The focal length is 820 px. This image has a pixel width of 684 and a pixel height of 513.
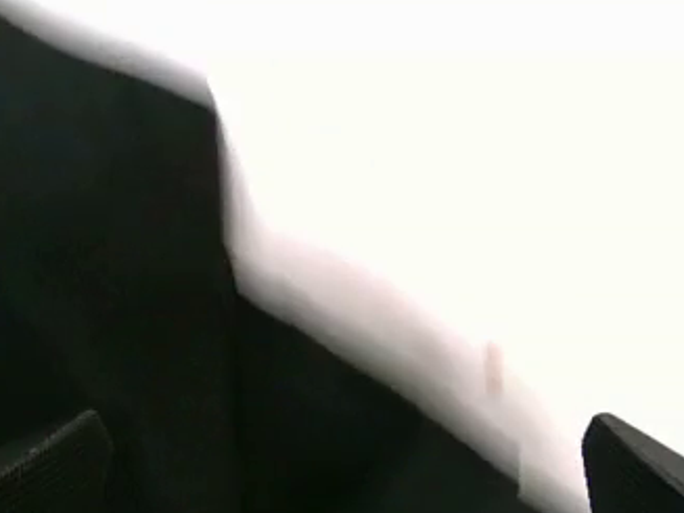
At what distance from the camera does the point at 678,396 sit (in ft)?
0.731

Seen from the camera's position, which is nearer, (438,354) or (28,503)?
(28,503)

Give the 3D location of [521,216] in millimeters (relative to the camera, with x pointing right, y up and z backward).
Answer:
(47, 10, -215)

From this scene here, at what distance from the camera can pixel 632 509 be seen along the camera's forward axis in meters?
0.118

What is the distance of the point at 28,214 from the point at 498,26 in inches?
4.87

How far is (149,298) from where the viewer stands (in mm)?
202

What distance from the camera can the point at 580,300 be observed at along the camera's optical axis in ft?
0.716

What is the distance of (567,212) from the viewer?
215 mm

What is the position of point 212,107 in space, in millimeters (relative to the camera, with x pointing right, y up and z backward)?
(-32, 36, -208)

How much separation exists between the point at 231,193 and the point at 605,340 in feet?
0.352

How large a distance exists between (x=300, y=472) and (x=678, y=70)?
5.64 inches

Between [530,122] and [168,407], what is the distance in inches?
4.57

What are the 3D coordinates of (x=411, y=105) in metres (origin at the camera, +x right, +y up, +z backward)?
(0.018, 0.037, -0.211)

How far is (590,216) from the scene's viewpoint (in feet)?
0.709

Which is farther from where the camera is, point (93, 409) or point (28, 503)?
point (93, 409)

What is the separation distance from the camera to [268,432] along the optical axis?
0.687 feet

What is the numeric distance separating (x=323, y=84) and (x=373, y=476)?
0.336ft

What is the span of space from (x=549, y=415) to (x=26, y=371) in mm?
137

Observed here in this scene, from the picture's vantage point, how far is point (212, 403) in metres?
0.204

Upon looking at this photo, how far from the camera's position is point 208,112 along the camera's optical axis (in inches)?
8.20
